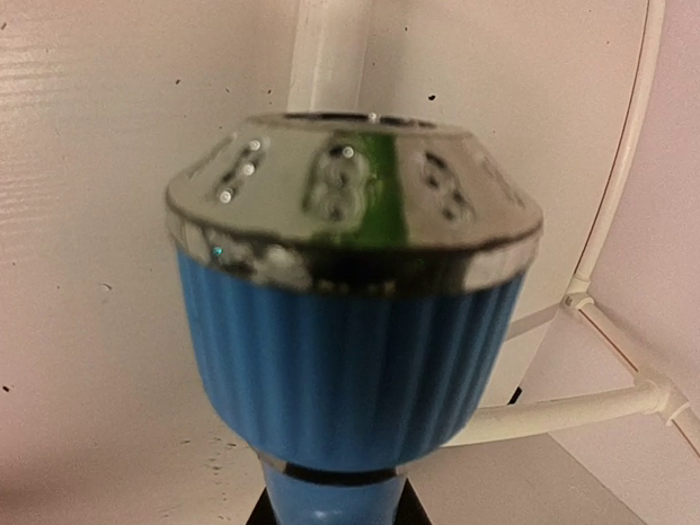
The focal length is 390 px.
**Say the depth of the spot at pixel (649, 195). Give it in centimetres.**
Somewhere near 35.9 centimetres.

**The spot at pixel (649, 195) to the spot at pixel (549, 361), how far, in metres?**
Close to 0.264 metres.

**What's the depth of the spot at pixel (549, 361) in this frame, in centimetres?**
It's about 49.1 centimetres away.

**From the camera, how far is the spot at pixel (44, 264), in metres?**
Looks like 0.115 metres.

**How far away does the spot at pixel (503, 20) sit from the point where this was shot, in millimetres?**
About 179 millimetres.

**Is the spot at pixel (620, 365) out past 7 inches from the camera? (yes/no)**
yes

